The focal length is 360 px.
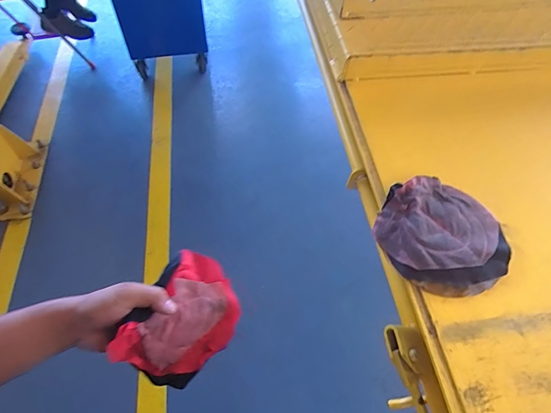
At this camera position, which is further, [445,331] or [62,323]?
[445,331]

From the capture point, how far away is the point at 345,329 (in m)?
1.382

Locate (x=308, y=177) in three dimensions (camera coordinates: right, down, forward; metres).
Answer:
(0.181, -0.162, 2.034)

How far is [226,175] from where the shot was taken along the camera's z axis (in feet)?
7.157

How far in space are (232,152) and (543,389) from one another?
1935mm

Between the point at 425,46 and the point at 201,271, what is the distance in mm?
524

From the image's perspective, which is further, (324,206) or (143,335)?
(324,206)

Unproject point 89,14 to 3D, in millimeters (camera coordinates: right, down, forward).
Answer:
(-1178, -1220, 2249)

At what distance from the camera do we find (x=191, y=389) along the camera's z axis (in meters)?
1.329

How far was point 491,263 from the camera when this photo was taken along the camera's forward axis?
46.8 cm

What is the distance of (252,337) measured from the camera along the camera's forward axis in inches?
56.51

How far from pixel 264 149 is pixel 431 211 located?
1.710 m

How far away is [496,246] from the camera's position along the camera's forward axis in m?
0.480

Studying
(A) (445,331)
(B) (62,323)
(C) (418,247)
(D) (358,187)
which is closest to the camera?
(B) (62,323)

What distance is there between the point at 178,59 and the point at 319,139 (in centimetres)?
96.9

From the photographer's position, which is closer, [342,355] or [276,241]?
[342,355]

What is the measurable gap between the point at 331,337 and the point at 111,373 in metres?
0.776

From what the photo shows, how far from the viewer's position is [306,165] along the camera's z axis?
2044 millimetres

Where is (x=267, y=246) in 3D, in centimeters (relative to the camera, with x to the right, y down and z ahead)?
(-4.6, 21.8, 197.1)

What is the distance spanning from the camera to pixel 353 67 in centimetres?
62.6

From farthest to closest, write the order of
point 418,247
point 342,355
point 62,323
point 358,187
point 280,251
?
point 280,251 > point 342,355 > point 358,187 > point 418,247 > point 62,323

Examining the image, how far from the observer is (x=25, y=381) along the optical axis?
3.455 feet

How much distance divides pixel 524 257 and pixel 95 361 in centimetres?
116.8
